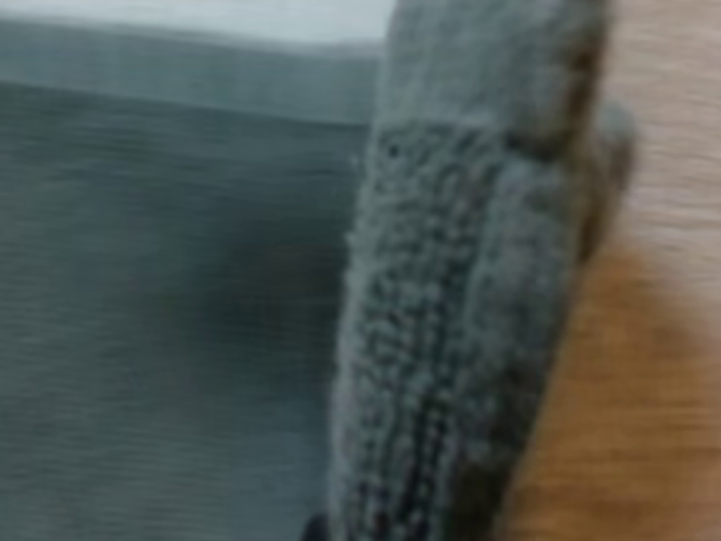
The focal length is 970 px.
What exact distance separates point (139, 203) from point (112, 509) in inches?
2.18

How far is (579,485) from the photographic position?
179mm

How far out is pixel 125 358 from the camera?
17.2 centimetres

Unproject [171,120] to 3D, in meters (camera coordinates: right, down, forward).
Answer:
(-0.033, -0.026, 0.168)

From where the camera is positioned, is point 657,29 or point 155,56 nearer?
point 155,56

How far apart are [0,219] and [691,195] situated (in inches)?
5.14

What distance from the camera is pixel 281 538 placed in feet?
0.572

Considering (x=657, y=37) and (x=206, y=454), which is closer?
(x=206, y=454)

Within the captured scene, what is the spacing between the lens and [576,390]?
0.191 meters

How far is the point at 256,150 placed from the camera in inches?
6.58

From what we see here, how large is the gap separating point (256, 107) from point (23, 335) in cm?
5.8

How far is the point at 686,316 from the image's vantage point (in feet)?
0.587

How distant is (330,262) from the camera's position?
0.167 meters

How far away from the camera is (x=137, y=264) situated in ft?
0.559

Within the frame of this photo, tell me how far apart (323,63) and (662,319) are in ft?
0.247

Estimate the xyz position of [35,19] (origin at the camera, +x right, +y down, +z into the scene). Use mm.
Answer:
(-56, -43, 167)

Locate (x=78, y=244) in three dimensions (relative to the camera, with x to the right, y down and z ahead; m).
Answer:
(-0.050, -0.004, 0.171)

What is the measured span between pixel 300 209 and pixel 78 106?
0.042 meters

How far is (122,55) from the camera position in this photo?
0.167 metres

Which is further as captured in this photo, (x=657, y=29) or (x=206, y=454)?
(x=657, y=29)

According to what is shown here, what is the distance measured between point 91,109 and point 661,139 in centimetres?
11.2
